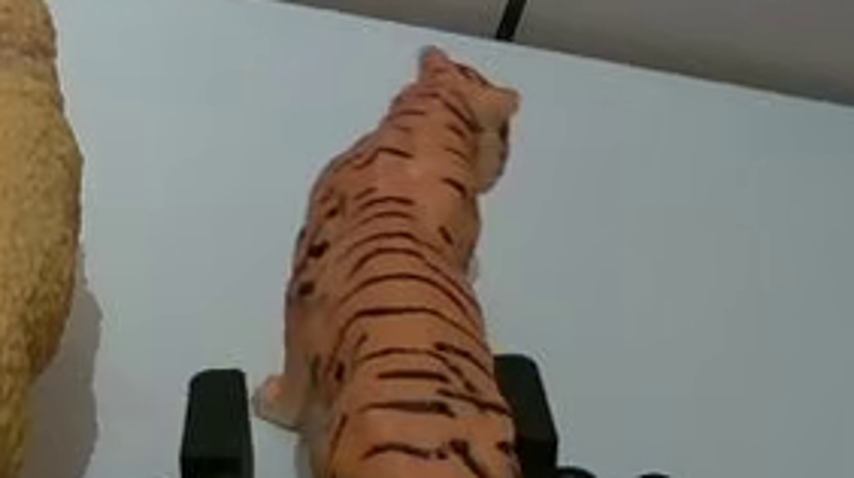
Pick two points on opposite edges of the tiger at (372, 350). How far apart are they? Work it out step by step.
Actual span ≈ 2.9 cm
Edge pixels: (286, 350), (492, 350)
Span in the image = 492 - 286 = 206 px
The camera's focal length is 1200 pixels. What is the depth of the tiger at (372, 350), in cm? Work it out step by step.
Distance from the camera = focal length · actual span / span in the image = 1200 · 2.9 / 206 = 16.9 cm
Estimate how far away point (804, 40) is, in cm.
32.7
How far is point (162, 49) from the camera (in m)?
0.28
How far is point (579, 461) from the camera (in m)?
0.22
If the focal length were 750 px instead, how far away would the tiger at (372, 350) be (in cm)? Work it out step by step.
Distance from the camera = focal length · actual span / span in the image = 750 · 2.9 / 206 = 10.6 cm
